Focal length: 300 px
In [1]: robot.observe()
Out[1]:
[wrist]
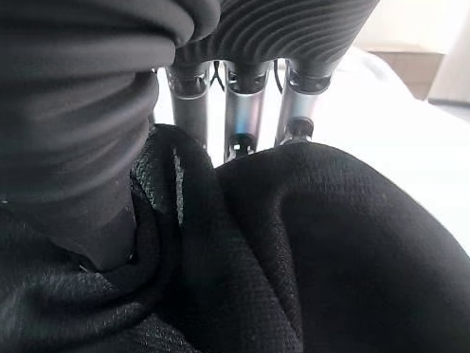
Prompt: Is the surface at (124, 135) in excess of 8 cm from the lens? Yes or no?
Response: No.

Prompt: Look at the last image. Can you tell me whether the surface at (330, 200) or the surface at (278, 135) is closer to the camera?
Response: The surface at (330, 200).

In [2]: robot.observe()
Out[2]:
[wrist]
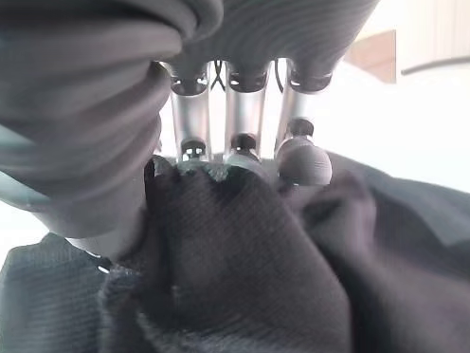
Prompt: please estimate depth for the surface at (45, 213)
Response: 6.9 cm.

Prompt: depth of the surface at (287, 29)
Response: 8.7 cm.

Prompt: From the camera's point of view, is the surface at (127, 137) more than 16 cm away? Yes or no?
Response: No.

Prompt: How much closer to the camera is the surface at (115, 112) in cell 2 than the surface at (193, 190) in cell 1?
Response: 2.0 cm.

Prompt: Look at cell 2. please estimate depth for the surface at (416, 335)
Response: 9.1 cm.

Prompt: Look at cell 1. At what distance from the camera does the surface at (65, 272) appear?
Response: 6.6 cm.

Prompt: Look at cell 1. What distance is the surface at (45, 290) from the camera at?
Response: 6.3 cm.

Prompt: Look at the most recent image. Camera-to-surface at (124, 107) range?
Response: 6.2 cm.

